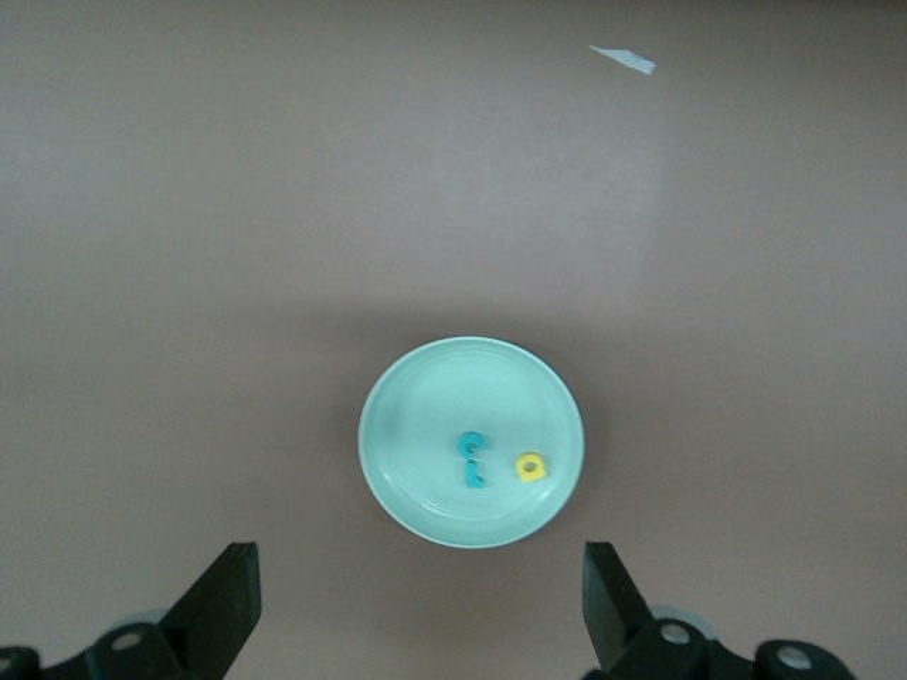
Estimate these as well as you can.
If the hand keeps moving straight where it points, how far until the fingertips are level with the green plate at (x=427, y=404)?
34 cm.

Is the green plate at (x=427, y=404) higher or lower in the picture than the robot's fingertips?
Higher.

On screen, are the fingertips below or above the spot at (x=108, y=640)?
Above.

